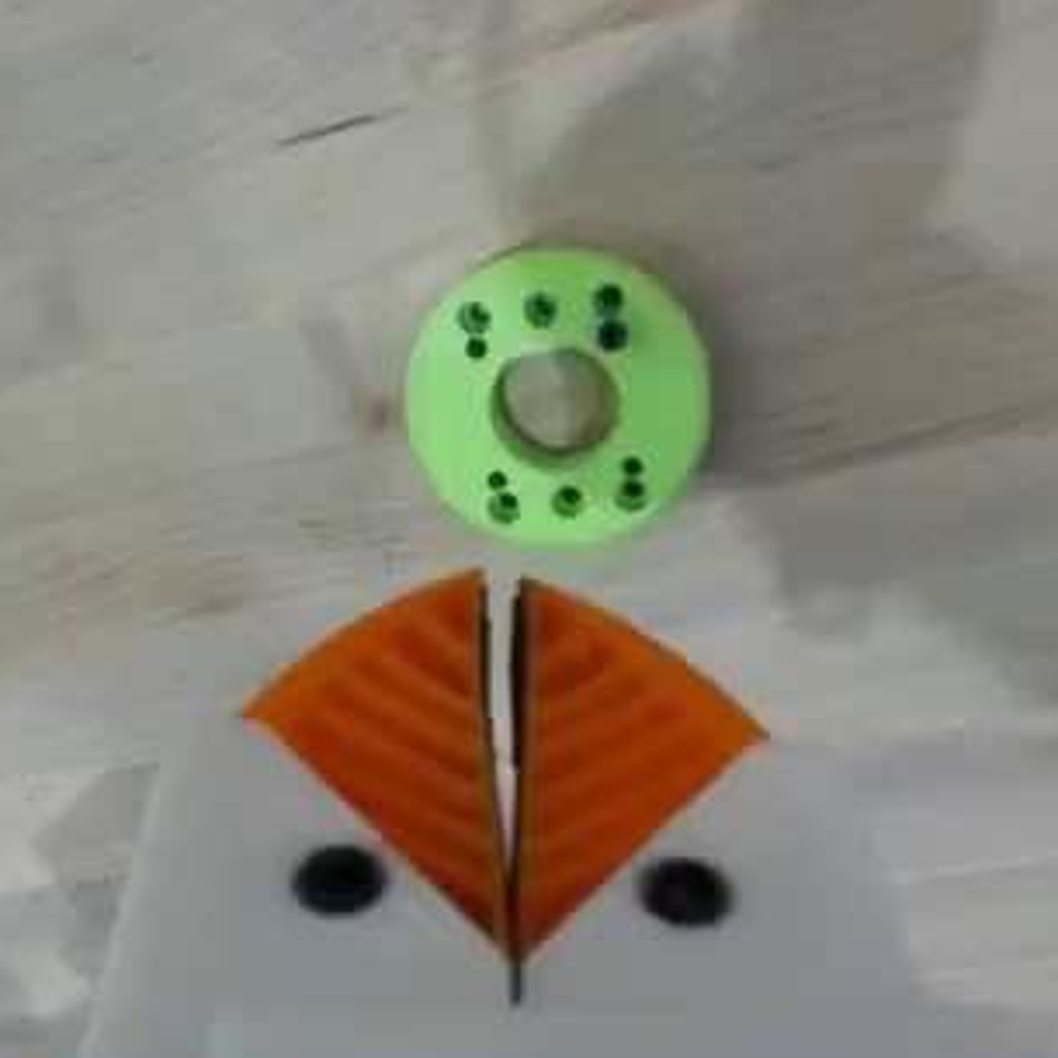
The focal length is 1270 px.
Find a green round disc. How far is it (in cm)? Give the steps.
Location: (553, 303)
Opposite edges: (407, 397), (709, 397)
Apparent span = 709 − 407 = 302 px
Physical span ≈ 8.7 cm
Depth = focal length × physical span / apparent span = 1270 × 8.7 / 302 = 36.6 cm
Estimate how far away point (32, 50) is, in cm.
37.5
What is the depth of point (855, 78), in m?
0.342
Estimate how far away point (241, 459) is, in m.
0.409
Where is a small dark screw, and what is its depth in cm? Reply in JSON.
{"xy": [338, 875], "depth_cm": 12.1}
